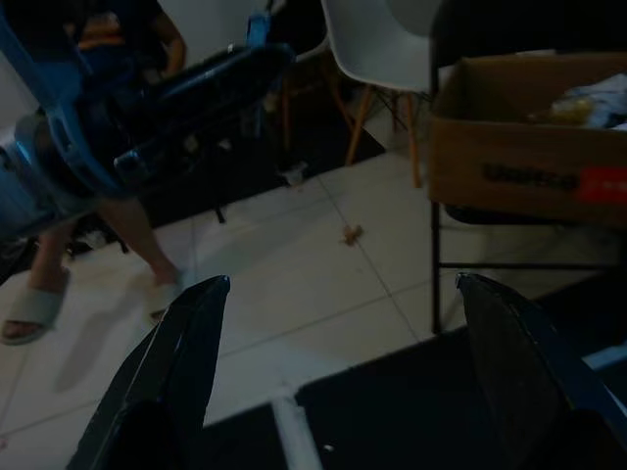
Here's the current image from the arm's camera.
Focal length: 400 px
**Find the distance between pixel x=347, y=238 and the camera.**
It's roughly 50.5 inches from the lens.

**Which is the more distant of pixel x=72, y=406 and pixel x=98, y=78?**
Pixel x=72, y=406, I'd say.

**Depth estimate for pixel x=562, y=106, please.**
The camera is 25.4 inches from pixel x=562, y=106.

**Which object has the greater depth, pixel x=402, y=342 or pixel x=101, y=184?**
Pixel x=402, y=342.

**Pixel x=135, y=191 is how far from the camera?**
8.1 inches.

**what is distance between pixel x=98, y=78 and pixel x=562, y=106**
It comes to 27.5 inches.

